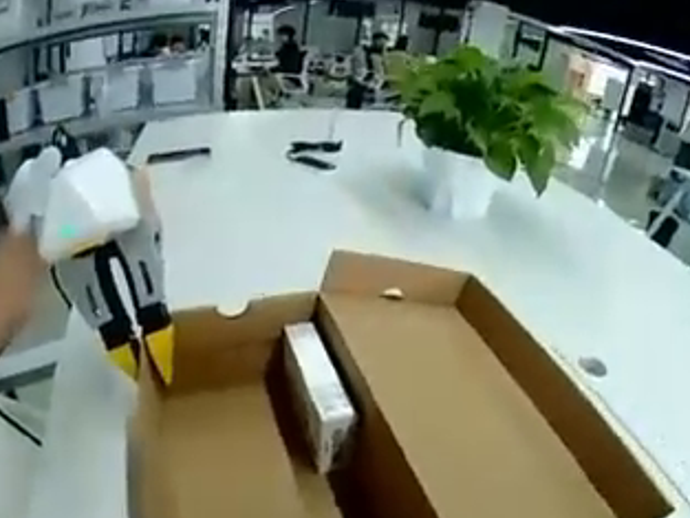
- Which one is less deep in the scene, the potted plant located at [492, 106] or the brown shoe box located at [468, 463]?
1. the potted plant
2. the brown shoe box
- 2.
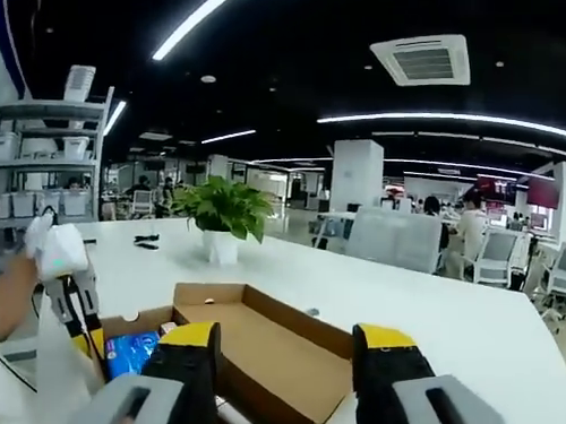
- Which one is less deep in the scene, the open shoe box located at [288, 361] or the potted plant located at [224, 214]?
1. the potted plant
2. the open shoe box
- 2.
